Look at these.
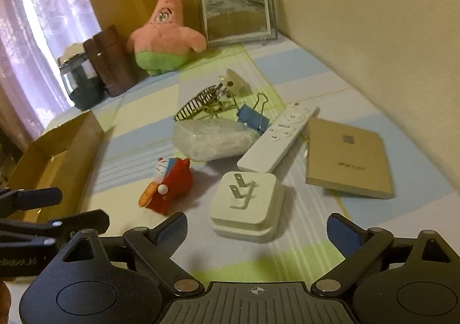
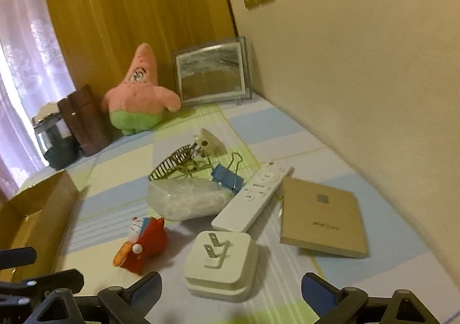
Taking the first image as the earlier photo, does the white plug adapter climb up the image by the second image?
no
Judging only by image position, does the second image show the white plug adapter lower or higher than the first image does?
lower
